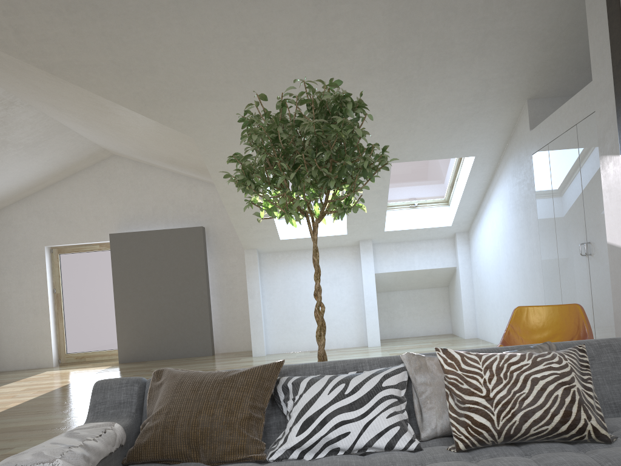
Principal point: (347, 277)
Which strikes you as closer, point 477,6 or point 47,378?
point 477,6

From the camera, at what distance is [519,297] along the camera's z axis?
6.57 m

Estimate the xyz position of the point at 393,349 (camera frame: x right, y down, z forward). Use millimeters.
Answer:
(685, 1076, 8103)

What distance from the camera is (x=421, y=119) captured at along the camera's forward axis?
5.98m

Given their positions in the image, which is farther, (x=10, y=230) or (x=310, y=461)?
(x=10, y=230)

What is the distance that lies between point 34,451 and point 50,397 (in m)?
5.31

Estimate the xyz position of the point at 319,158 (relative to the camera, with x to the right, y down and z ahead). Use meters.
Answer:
(-0.13, -0.57, 2.57)

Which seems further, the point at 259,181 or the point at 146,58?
the point at 146,58

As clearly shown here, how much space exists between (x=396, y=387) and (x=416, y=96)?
14.1 ft

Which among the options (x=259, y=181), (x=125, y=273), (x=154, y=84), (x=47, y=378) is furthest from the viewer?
(x=125, y=273)

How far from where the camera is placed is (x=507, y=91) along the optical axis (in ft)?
18.6

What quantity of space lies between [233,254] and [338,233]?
2278mm

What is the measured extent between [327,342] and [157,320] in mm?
2992

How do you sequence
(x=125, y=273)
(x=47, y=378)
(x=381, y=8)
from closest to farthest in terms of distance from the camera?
(x=381, y=8) < (x=47, y=378) < (x=125, y=273)

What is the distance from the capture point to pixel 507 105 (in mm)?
5890

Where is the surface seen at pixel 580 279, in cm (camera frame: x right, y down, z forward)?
(211, 2, 490)

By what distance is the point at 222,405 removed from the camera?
196 cm

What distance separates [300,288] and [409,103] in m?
3.94

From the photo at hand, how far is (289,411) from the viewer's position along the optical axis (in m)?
2.01

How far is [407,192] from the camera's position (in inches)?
321

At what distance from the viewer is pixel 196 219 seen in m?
9.63

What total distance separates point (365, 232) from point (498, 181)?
2261 mm

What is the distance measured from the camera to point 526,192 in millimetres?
6077
